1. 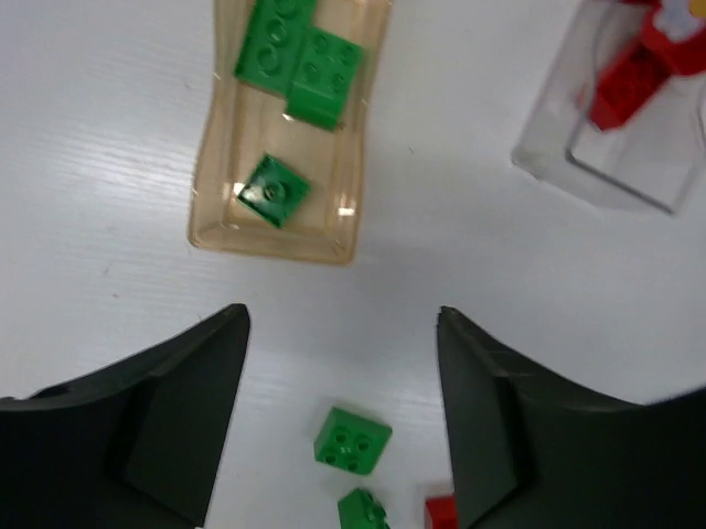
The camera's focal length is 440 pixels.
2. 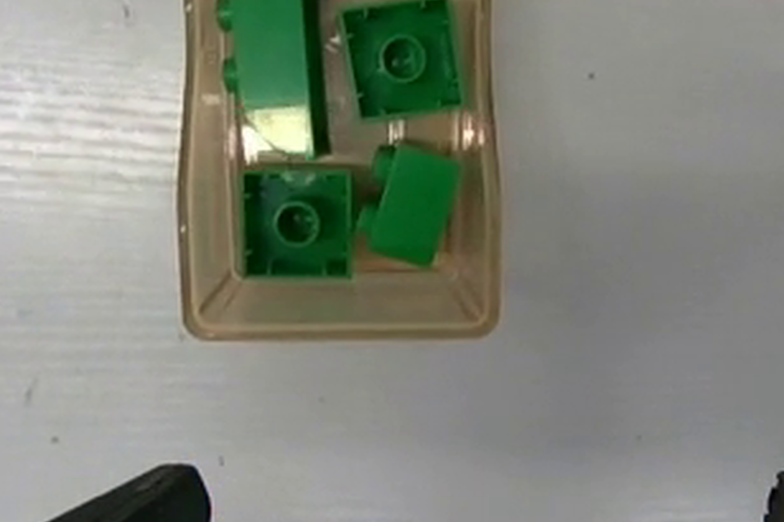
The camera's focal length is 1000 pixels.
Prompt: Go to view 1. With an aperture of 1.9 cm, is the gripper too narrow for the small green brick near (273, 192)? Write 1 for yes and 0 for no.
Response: 1

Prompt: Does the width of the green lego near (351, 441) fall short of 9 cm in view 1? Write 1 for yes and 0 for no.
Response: 1

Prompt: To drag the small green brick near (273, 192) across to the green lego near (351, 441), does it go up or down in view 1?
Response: Down.

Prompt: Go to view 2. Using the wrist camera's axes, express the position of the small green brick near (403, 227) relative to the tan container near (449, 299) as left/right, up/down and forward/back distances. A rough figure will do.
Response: Left: 1 cm, up: 2 cm, back: 0 cm.

